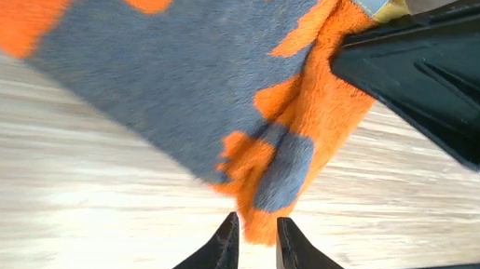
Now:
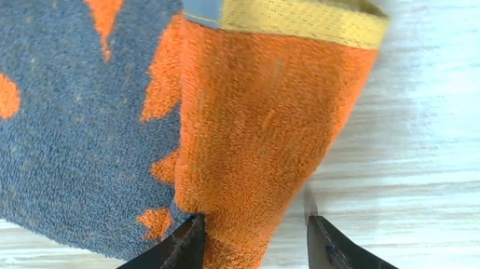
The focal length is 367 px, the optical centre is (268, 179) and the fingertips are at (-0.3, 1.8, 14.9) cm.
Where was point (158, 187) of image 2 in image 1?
[252, 112]
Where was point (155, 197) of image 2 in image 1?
[244, 121]
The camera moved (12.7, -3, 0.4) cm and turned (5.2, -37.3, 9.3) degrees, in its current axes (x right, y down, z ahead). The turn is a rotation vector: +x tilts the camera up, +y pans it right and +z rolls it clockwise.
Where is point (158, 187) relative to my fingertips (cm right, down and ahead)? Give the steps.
Match in image 1: (252, 112)
Lens distortion: small
Corrected for the turn = (252, 112) rotated by (-5.2, 37.3, -9.3) degrees = (509, 119)
Parallax in x = 509 - 158 = 351 px
Pixels from centre = 509 - 268 = 241 px
Depth = (focal length * move right - pixels from centre * move ahead) / parallax = (367 * 12.7 - 241 * 0.4) / 351 = (4660.9 - 96.4) / 351 = 4564.5 / 351 = 13.0 cm
Right of the camera = (x - centre x) * depth / focal length = (158 - 268) * 13.0 / 367 = -3.9 cm
Down from the camera = (y - centre y) * depth / focal length = (187 - 179) * 13.0 / 367 = 0.3 cm
From the fingertips = (right, down, depth) - fingertips = (-3.9, 0.3, 13.0) - (-0.3, 1.8, 14.9) = (-3.6, -1.5, -1.9) cm
Between the fingers? no
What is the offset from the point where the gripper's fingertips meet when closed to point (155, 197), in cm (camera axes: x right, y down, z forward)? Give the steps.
Match in image 1: (244, 121)
Lens distortion: small
Corrected for the turn = (244, 121) rotated by (-5.2, 37.3, -9.3) degrees = (500, 131)
Parallax in x = 500 - 155 = 345 px
Pixels from centre = 500 - 268 = 232 px
Depth = (focal length * move right - pixels from centre * move ahead) / parallax = (367 * 12.7 - 232 * 0.4) / 345 = (4660.9 - 92.8) / 345 = 4568.1 / 345 = 13.2 cm
Right of the camera = (x - centre x) * depth / focal length = (155 - 268) * 13.2 / 367 = -4.1 cm
Down from the camera = (y - centre y) * depth / focal length = (197 - 179) * 13.2 / 367 = 0.6 cm
From the fingertips = (right, down, depth) - fingertips = (-4.1, 0.6, 13.2) - (-0.3, 1.8, 14.9) = (-3.8, -1.2, -1.7) cm
Between the fingers? no
